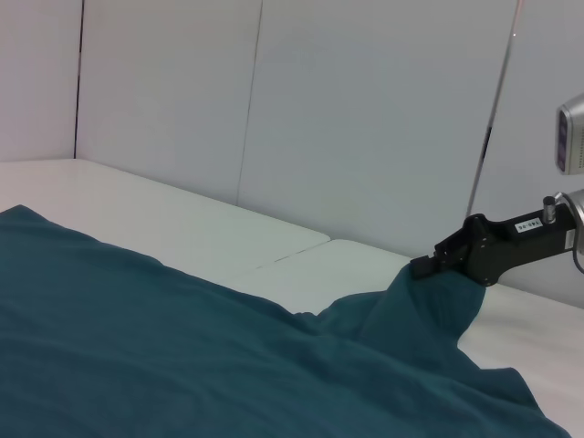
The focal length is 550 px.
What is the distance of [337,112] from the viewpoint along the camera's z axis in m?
0.865

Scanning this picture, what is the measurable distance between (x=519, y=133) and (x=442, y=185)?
0.122 metres

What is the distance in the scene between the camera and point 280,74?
903 mm

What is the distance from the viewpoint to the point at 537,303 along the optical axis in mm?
716

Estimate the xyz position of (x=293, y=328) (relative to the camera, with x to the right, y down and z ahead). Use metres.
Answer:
(0.007, 0.097, 0.510)

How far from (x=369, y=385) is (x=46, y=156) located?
879 mm

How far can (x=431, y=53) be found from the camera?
2.572 feet

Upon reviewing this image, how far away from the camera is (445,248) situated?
1.808ft

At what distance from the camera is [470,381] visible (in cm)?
46.1

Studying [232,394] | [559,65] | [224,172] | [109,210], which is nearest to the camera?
[232,394]

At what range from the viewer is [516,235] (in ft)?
1.738

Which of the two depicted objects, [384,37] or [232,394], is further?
[384,37]

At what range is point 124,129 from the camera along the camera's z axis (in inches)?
42.34

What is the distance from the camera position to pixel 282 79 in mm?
903

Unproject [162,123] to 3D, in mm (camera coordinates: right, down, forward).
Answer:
(-228, -184, 1032)

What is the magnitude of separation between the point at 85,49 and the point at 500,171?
79.4cm

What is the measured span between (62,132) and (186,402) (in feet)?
2.827

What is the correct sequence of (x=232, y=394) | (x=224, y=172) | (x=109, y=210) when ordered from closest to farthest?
(x=232, y=394), (x=109, y=210), (x=224, y=172)

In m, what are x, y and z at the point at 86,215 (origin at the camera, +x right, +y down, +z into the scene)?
(-0.277, -0.010, 0.775)

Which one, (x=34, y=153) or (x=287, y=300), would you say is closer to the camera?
(x=287, y=300)

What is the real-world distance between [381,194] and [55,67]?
0.660 metres

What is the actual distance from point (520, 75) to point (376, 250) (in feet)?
1.012
